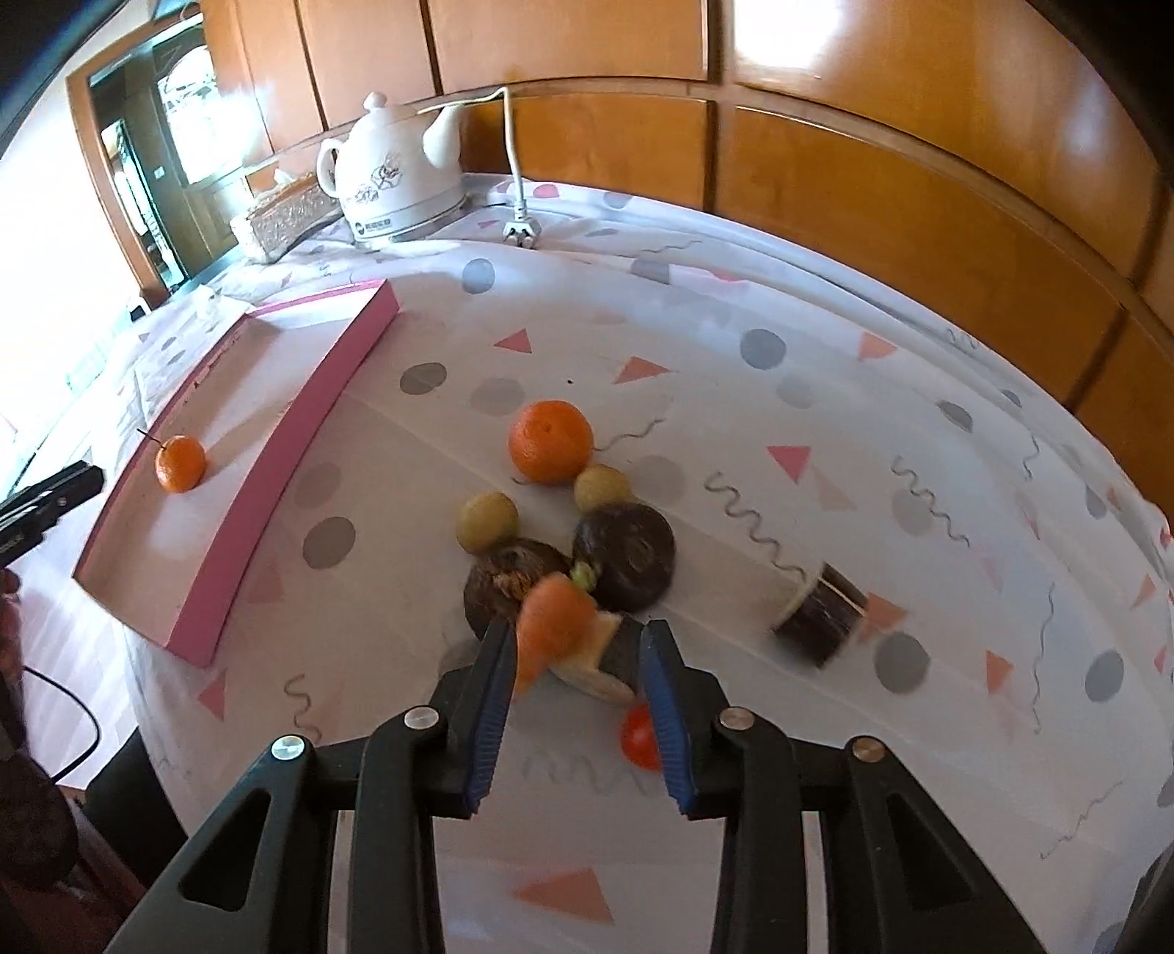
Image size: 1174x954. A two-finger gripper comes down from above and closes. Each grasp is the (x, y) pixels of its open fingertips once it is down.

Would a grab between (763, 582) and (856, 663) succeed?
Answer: Yes

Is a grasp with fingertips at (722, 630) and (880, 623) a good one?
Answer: Yes

